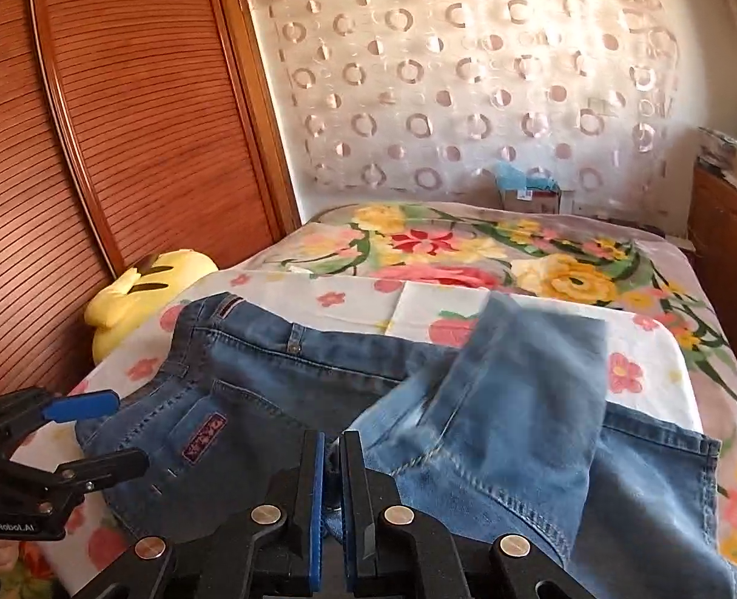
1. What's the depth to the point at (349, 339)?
32.9 centimeters
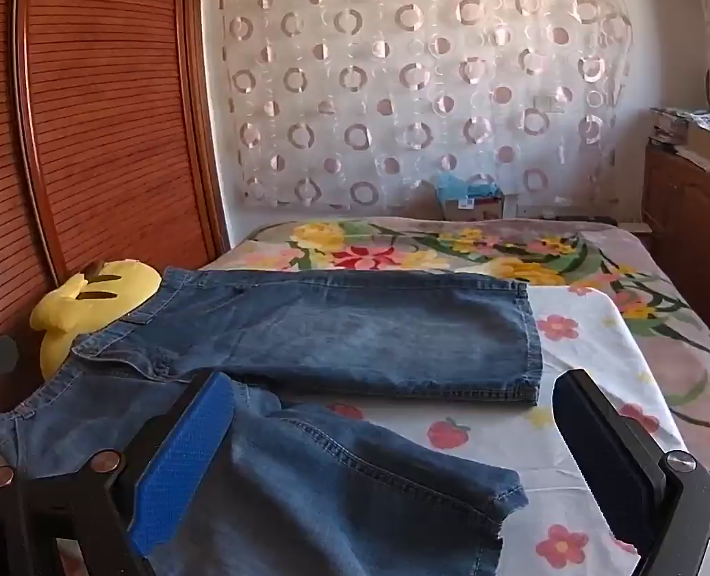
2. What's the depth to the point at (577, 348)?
31.6 centimeters
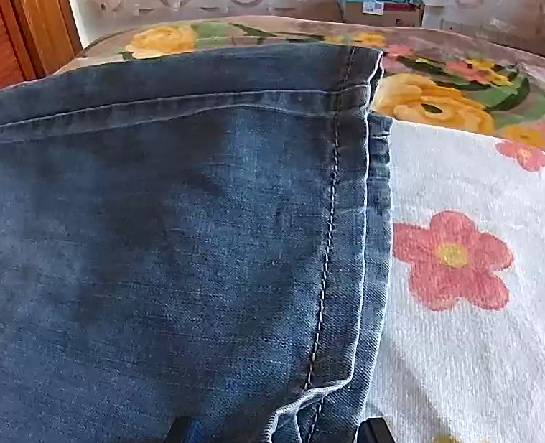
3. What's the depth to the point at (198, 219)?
17.2 centimeters
